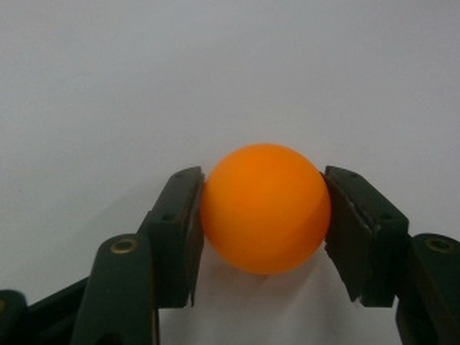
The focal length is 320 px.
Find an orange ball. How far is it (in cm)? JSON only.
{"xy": [265, 202], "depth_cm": 7.0}
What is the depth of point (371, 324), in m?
0.11
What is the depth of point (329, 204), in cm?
8.1
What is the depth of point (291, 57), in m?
0.18
